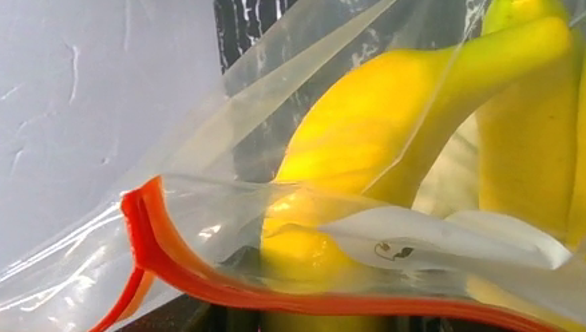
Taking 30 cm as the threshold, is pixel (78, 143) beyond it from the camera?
Yep.
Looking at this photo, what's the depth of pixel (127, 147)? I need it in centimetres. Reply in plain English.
Looks like 66.5 cm.
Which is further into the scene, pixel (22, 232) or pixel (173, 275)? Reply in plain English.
Looks like pixel (22, 232).
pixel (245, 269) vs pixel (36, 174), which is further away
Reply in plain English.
I'd go with pixel (36, 174).
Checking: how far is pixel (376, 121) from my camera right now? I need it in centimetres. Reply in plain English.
About 13.8 cm.
